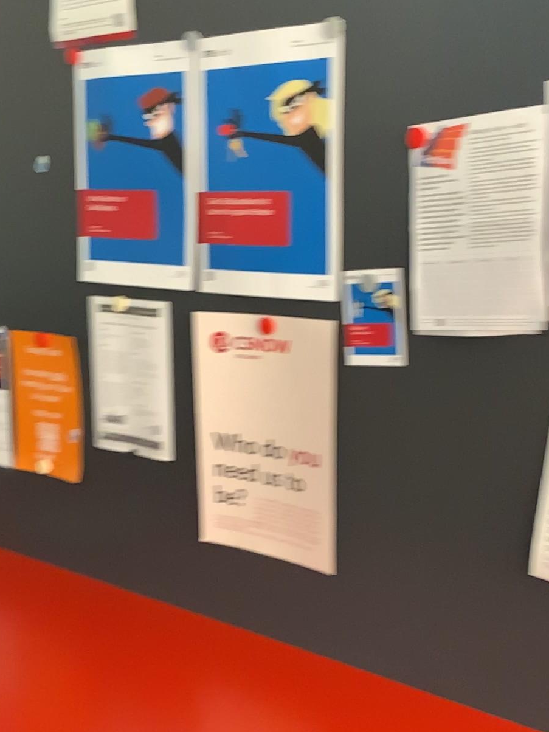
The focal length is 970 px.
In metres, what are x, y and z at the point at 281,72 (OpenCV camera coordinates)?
(0.01, -0.46, 1.52)

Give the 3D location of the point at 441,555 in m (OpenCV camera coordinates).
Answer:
(0.25, 0.29, 1.46)

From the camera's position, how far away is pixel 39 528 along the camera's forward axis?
2049mm

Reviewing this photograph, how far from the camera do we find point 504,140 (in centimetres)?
131

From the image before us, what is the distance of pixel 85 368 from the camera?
190cm

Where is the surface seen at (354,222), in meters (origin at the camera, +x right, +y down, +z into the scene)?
(0.12, -0.22, 1.48)

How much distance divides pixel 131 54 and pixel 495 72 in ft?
2.29

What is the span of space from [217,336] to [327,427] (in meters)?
0.26

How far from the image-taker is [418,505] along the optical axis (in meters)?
1.47

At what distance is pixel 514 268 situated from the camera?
4.29ft

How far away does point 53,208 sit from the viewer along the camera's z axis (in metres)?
1.90

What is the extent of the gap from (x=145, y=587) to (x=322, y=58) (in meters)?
1.02

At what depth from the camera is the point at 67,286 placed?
6.23ft

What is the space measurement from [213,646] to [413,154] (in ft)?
2.91

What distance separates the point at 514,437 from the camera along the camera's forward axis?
1.36m

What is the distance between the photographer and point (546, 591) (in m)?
1.35

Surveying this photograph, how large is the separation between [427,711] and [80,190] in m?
1.09
